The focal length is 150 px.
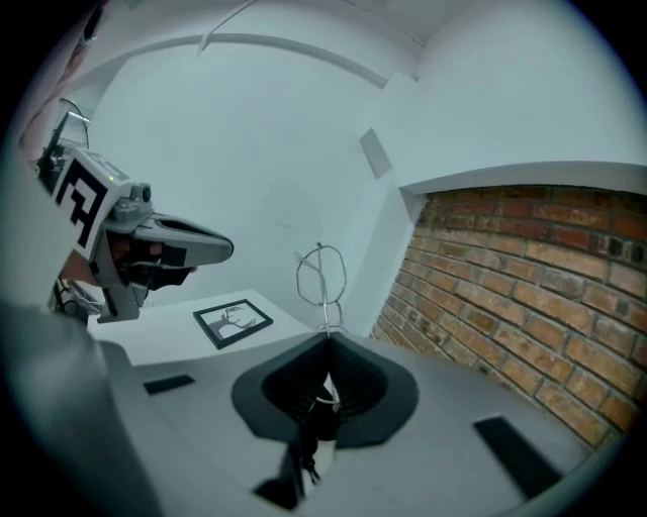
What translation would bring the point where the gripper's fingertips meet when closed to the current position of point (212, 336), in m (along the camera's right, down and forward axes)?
(-0.285, 0.152, 0.201)

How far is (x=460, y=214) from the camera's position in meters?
0.456

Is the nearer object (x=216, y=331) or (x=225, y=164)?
(x=216, y=331)

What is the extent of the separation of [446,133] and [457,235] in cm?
39.6

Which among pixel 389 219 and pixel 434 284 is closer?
pixel 434 284

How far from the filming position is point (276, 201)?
67.1cm

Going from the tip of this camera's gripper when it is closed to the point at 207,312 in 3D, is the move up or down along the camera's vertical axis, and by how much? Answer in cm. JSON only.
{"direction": "down", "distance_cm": 11.6}

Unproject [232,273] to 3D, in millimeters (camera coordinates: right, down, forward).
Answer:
(-474, 83, 683)

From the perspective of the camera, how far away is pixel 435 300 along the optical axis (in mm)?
474

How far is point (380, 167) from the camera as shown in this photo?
67.9cm

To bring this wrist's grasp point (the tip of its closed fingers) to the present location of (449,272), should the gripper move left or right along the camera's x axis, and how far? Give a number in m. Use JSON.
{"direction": "right", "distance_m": 0.439}

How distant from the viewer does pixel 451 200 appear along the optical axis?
50.4 centimetres

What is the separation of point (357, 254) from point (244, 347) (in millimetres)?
585

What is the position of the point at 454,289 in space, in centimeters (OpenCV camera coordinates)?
(42.5, 11.0, 41.7)

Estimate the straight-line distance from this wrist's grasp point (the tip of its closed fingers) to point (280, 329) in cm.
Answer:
42.6

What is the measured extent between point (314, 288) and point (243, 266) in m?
0.383

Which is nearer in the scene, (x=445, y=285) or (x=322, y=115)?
(x=445, y=285)

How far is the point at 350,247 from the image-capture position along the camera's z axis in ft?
2.605

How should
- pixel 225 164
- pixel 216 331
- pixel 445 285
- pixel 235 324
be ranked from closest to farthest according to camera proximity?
1. pixel 216 331
2. pixel 235 324
3. pixel 445 285
4. pixel 225 164

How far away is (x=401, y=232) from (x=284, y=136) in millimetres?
734

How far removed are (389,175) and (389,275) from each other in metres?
0.483

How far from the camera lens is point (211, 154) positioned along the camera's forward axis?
0.545m

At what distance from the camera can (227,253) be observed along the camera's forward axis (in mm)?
156

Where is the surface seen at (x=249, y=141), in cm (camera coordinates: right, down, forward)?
(-37.3, -54.8, 57.8)

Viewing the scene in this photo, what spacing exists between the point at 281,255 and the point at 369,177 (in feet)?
2.021

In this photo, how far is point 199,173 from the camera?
549 millimetres

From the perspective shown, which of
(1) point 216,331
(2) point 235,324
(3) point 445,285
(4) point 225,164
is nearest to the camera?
(1) point 216,331
